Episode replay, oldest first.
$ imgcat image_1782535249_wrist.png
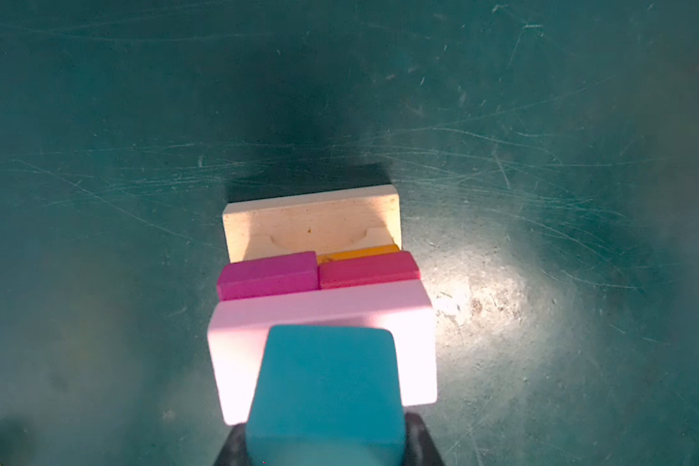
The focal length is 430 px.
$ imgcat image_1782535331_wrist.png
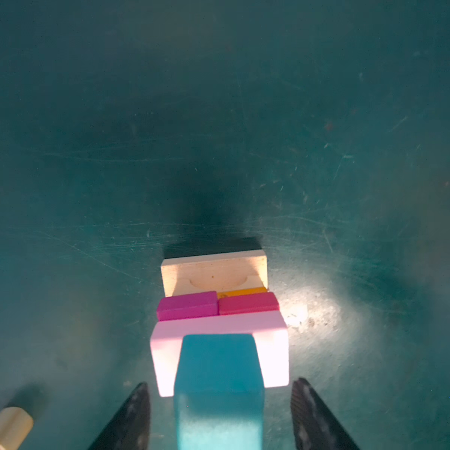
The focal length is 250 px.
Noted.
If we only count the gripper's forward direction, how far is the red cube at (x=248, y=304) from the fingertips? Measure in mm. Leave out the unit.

42

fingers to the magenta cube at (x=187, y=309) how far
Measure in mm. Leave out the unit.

40

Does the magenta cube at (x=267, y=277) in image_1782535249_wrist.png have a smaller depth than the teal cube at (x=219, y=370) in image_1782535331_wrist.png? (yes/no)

no

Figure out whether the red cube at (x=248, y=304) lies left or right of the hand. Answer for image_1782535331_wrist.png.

right

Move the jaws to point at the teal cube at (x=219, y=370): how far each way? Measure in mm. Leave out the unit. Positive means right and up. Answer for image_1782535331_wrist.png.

1, 9

